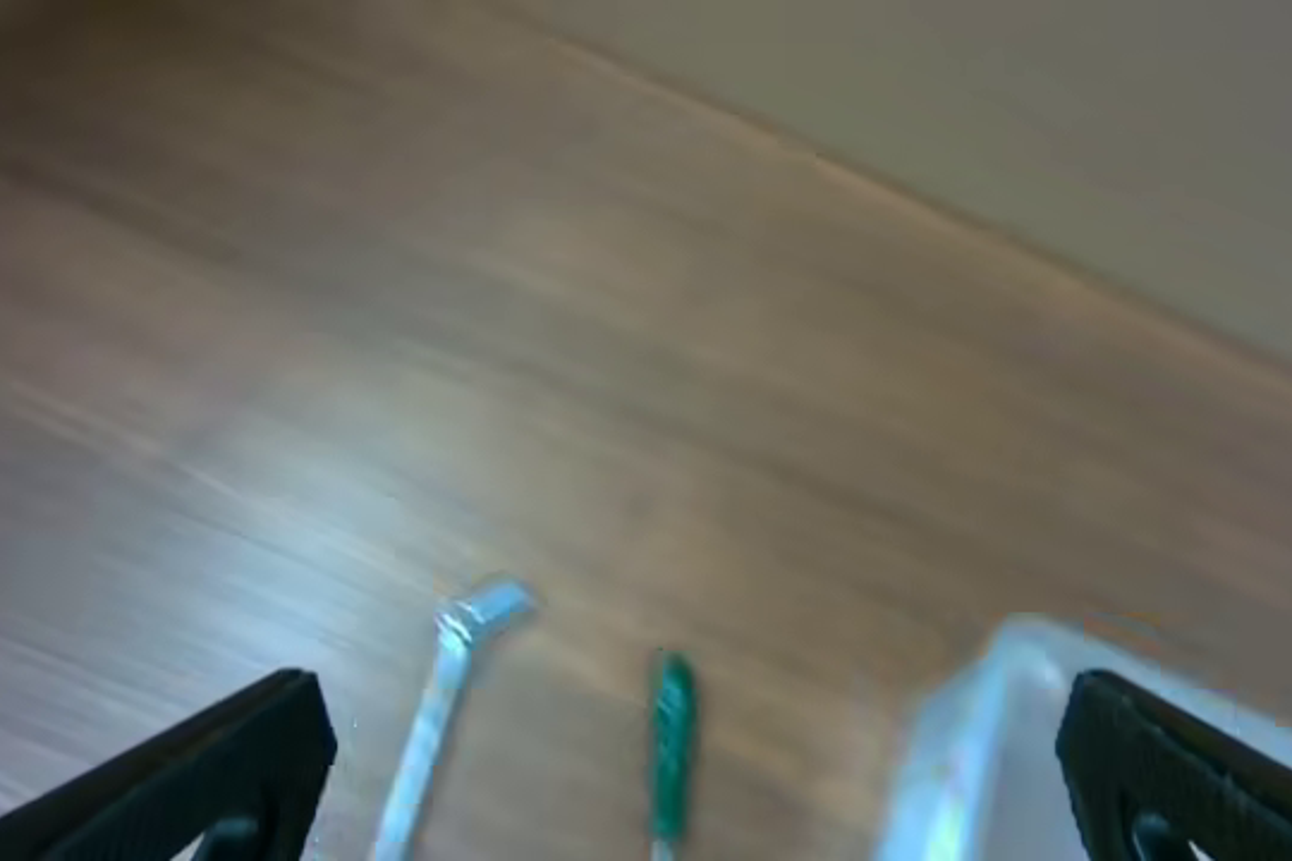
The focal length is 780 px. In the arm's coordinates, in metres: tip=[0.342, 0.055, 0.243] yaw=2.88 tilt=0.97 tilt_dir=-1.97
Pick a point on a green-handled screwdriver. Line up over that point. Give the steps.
Green-handled screwdriver: pixel (671, 680)
Where the gripper would land: (576, 811)
Error right in the image ≈ 0.037 m
Error up in the image ≈ 0.054 m
Image right, in the arm's axes = (cos(yaw), sin(yaw)) = (cos(2.88), sin(2.88)) = (-0.966, 0.259)
Image up, in the arm's axes = (-sin(yaw), cos(yaw)) = (-0.259, -0.966)
Move = error right * image right + error up * image up = 0.037 * (-0.966, 0.259) + 0.054 * (-0.259, -0.966) = (-0.050, -0.043) m
New position = tip + move = (0.342, 0.055) + (-0.050, -0.043) = (0.292, 0.012) m
Distance to move = sqrt((-0.050)^2 + (-0.043)^2) = 0.066 m
Lined up already (within 0.02 m)? 0.066 >= 0.02, so no
